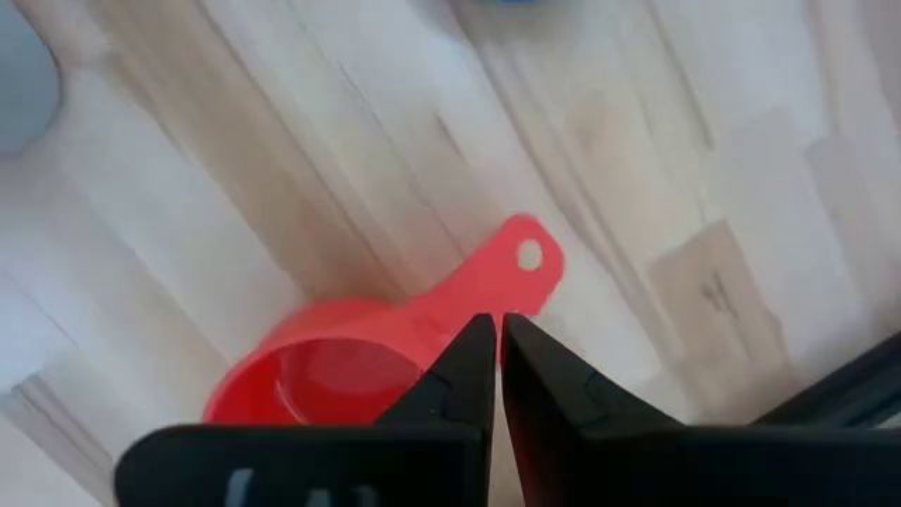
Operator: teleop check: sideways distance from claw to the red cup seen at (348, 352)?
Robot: 5.7 cm left
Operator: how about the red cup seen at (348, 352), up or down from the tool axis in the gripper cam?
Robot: down
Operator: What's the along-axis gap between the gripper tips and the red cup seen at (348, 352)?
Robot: 7.4 cm
